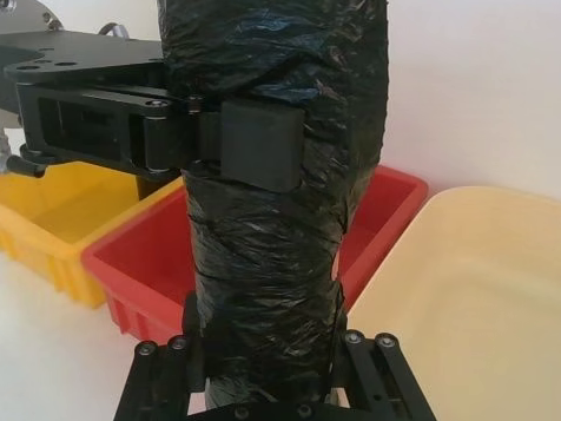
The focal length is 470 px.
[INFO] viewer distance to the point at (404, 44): 0.378 m
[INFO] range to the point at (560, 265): 0.385 m
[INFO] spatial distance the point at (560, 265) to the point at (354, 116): 0.351 m
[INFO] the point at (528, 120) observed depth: 0.355 m
